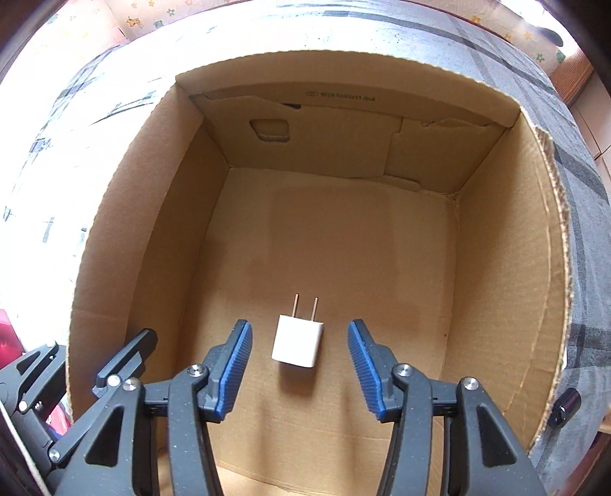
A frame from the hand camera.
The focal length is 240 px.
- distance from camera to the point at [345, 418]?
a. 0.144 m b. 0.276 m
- a
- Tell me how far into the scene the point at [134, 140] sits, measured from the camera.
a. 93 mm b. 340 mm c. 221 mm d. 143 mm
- a
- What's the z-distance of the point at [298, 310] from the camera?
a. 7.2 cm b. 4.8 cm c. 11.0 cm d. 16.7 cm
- d
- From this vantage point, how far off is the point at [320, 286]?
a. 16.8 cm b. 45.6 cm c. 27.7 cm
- a
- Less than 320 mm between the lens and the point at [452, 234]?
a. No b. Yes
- b
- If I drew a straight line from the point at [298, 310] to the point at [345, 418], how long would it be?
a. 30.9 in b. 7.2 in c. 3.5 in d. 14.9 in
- c
